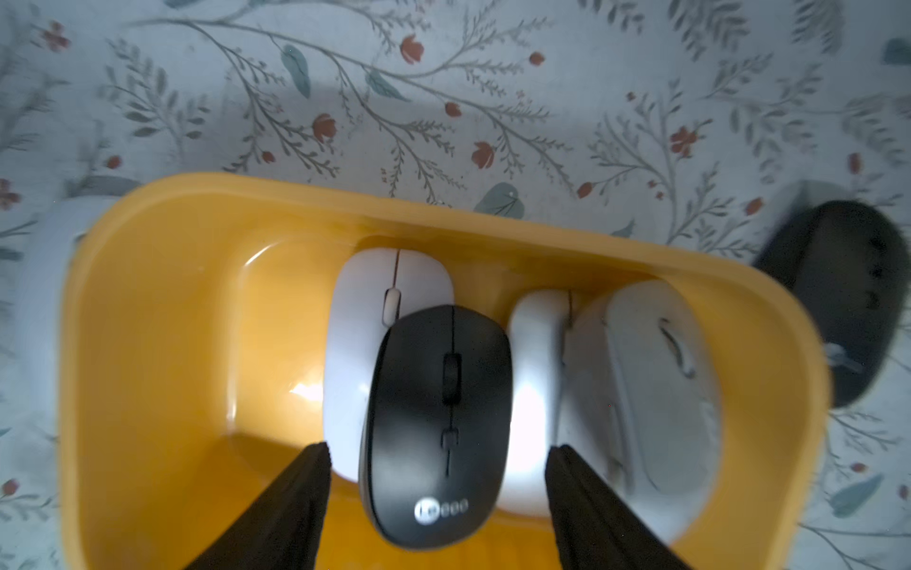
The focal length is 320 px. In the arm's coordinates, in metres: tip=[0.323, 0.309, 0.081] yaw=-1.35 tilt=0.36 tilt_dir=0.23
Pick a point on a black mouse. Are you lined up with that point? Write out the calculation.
Black mouse: pixel (440, 419)
Where the gripper would land: (444, 426)
Gap right in the image ≈ -0.002 m
Gap up in the image ≈ 0.002 m
Image right, in the arm's axes = (cos(yaw), sin(yaw)) = (cos(-1.35), sin(-1.35)) = (0.219, -0.976)
Image up, in the arm's axes = (-sin(yaw), cos(yaw)) = (0.976, 0.219)
Move = gap right × image right + gap up × image up = -0.002 × (0.219, -0.976) + 0.002 × (0.976, 0.219) = (0.002, 0.002) m
Goal = tip + move = (0.323, 0.309) + (0.002, 0.002) = (0.325, 0.311) m
Length of the move = √(0.002² + 0.002²) = 0.003 m
Lined up (within 0.02 m)? 0.003 < 0.02, so yes
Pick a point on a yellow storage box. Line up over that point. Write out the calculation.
Yellow storage box: pixel (148, 295)
Where the gripper would land: (444, 426)
Gap right in the image ≈ -0.108 m
Gap up in the image ≈ 0.042 m
Image right, in the arm's axes = (cos(yaw), sin(yaw)) = (cos(-1.35), sin(-1.35)) = (0.219, -0.976)
Image up, in the arm's axes = (-sin(yaw), cos(yaw)) = (0.976, 0.219)
Move = gap right × image right + gap up × image up = -0.108 × (0.219, -0.976) + 0.042 × (0.976, 0.219) = (0.017, 0.115) m
Goal = tip + move = (0.323, 0.309) + (0.017, 0.115) = (0.340, 0.424) m
Length of the move = √(0.017² + 0.115²) = 0.116 m
Lined up to begin with (within 0.02 m)? 0.116 ≥ 0.02, so no
